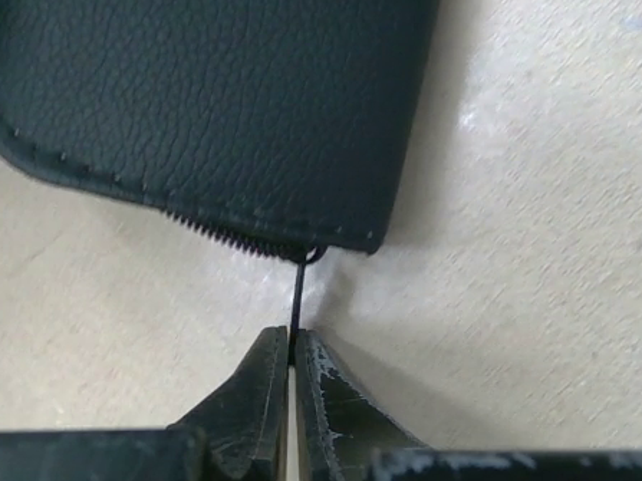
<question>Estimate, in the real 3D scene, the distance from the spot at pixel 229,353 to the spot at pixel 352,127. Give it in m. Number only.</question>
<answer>0.072</answer>
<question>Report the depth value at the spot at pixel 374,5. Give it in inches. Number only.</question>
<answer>5.0</answer>
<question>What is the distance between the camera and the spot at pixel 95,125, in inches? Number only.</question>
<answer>4.6</answer>
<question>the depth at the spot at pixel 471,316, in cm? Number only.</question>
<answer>13.8</answer>
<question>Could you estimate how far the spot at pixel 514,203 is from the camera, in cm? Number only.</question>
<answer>13.4</answer>
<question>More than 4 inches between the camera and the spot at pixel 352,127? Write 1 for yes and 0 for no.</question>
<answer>1</answer>
